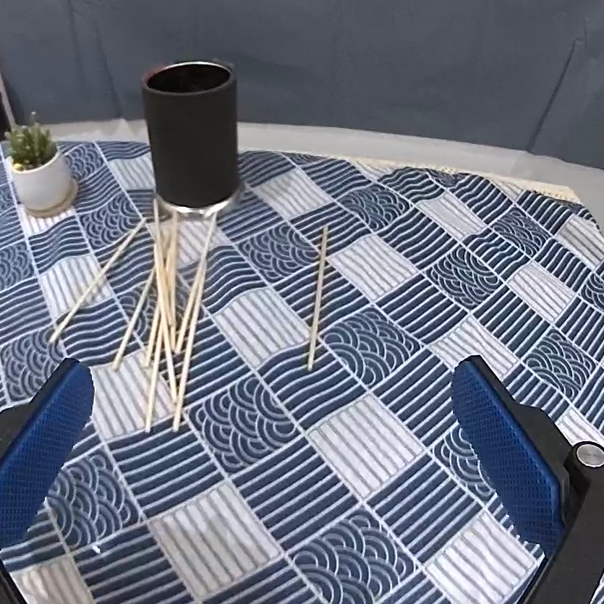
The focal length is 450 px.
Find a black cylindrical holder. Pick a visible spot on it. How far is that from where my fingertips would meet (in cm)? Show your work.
Where the fingertips would meet: pixel (269, 361), depth ≈ 12.9 cm
Black cylindrical holder: pixel (189, 100), depth ≈ 42.8 cm
Ahead = object depth - fingertip depth = 42.8 - 12.9 = 29.9 cm
Right of the fingertips ≈ -7.8 cm
Down from the fingertips ≈ -17.4 cm
Distance = sqrt(ahead^2 + right^2 + down^2) = sqrt(29.9^2 + (-7.8)^2 + (-17.4)^2) = 35.5 cm
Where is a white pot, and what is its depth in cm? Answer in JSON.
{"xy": [44, 189], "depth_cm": 50.2}
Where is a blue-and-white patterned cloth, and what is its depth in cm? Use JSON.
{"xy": [322, 515], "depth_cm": 28.6}
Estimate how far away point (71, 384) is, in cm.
10.0
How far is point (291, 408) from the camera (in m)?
0.351
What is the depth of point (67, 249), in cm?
48.0
